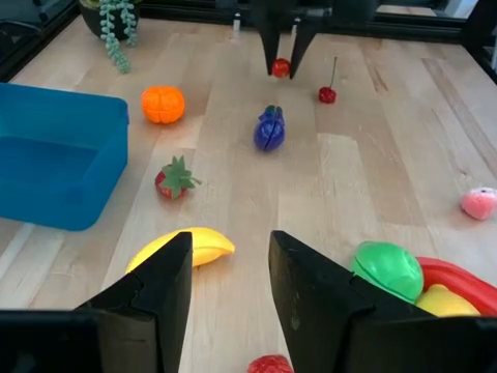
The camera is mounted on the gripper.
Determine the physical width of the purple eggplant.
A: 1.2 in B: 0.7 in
A
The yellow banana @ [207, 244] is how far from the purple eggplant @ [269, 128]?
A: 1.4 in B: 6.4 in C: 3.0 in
B
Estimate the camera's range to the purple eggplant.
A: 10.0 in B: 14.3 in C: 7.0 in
B
